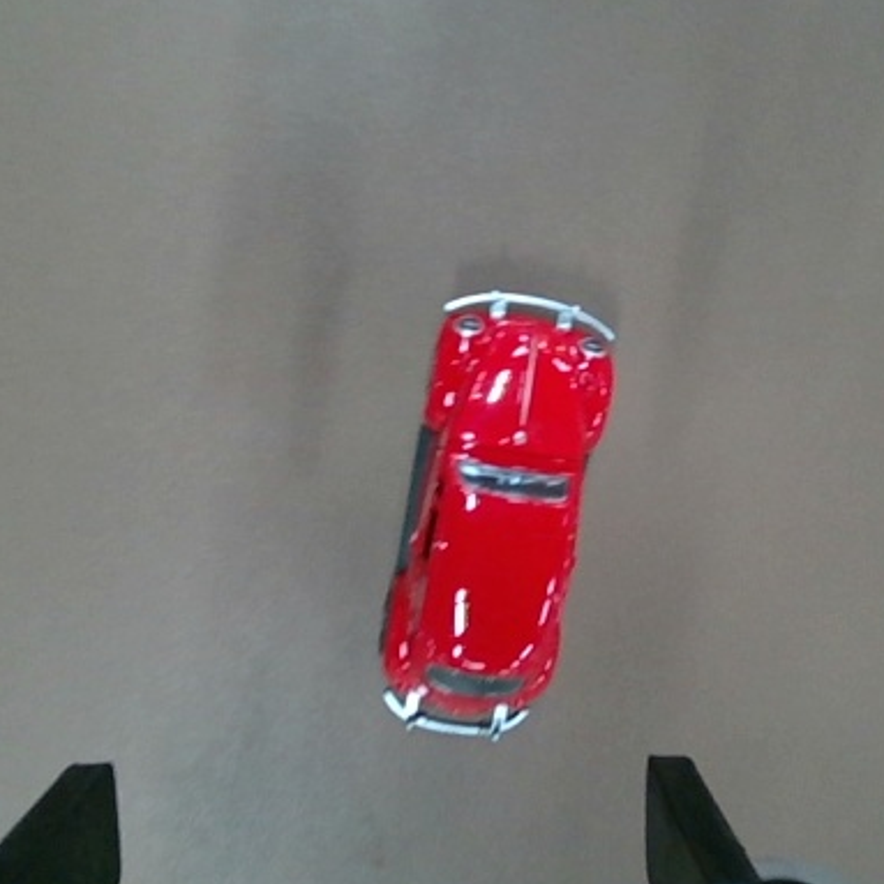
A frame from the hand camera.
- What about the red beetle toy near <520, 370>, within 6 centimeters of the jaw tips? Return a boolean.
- false
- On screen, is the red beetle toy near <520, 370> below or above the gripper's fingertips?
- above
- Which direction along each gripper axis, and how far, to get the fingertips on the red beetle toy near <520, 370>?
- right by 2.8 centimeters, up by 7.4 centimeters and forward by 5.2 centimeters
